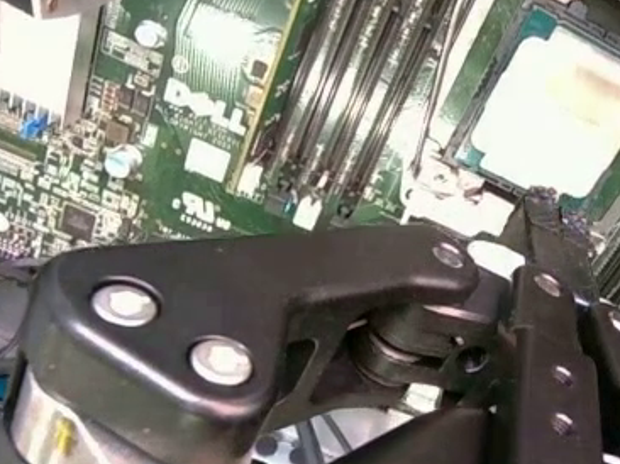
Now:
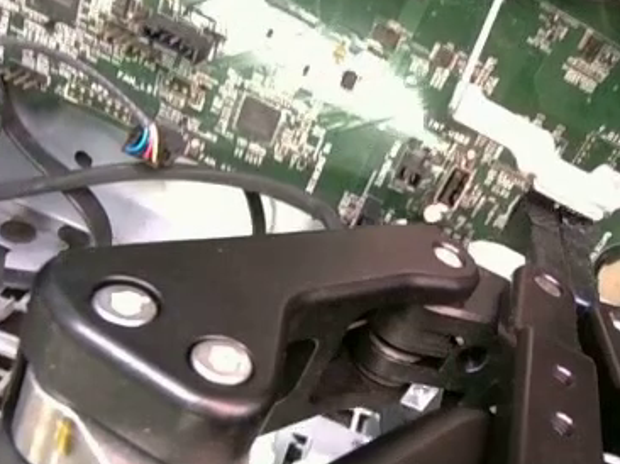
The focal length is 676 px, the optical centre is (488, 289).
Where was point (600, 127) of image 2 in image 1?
hidden
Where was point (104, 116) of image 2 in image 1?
hidden
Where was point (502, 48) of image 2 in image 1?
hidden
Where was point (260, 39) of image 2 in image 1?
hidden
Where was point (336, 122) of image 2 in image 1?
hidden
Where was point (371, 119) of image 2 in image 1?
hidden
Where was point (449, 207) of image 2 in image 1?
hidden
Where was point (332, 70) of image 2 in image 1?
hidden
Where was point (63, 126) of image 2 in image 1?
hidden
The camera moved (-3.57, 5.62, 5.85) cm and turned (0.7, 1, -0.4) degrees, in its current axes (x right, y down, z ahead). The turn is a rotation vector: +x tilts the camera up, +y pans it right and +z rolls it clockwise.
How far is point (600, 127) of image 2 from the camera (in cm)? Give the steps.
Match in image 1: hidden, so can't triangulate
Depth ≈ 19.5 cm
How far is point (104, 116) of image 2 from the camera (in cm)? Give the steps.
Match in image 1: hidden, so can't triangulate
Depth ≈ 19.5 cm
